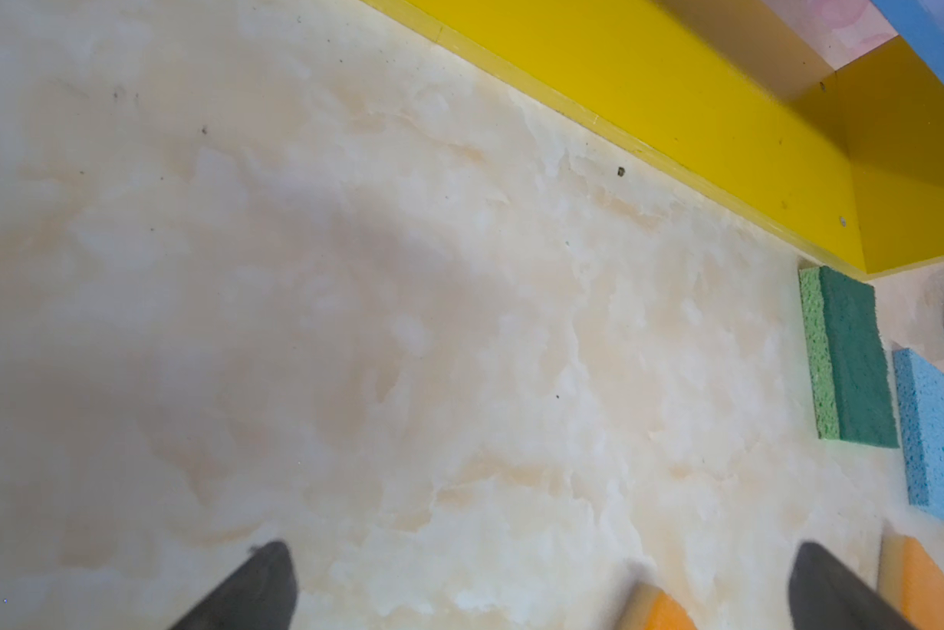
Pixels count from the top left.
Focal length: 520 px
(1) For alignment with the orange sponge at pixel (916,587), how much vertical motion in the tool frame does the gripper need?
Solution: down: 9.1 inches
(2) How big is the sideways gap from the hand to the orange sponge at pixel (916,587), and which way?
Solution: right: 9.9 inches
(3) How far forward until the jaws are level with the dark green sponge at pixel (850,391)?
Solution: 8.5 inches
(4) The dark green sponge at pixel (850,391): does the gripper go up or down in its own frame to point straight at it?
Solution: down
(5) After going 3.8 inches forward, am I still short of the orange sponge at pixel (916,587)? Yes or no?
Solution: yes
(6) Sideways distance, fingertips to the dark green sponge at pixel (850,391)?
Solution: right: 8.5 inches
